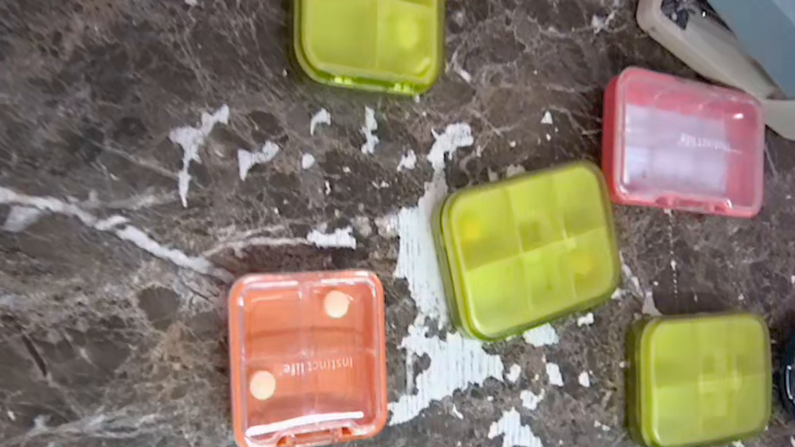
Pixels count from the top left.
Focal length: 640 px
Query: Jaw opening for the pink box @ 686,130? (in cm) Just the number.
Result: 7
